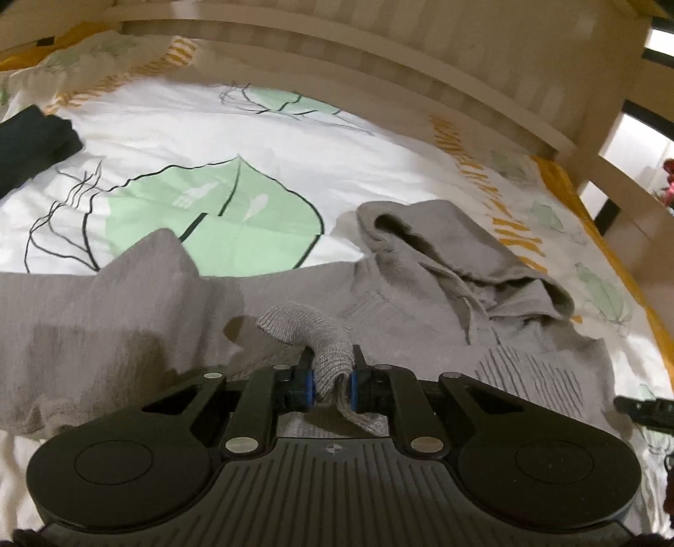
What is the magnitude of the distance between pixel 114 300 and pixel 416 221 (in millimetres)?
300

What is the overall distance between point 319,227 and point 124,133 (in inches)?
12.45

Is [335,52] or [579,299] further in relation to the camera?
[335,52]

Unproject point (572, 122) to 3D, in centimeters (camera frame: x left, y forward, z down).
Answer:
(-89.2, 79.3, -59.9)

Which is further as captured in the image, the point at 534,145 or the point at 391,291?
the point at 534,145

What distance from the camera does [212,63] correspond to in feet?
2.211

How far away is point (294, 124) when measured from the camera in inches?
17.80

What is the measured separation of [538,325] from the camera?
0.278 m

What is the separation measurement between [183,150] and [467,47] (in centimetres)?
91.7

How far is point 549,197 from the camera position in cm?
70.0

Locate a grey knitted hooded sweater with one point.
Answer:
(261, 312)

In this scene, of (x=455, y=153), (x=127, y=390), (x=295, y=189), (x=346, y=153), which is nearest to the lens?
(x=127, y=390)

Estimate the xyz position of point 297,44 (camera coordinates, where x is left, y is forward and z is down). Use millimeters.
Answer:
(109, 747, -727)

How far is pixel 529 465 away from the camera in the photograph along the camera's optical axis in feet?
0.154

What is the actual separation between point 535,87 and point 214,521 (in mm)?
1235

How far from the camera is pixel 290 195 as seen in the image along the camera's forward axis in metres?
0.339

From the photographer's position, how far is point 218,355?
16.9cm

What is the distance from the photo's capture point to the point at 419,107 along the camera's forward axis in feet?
2.640
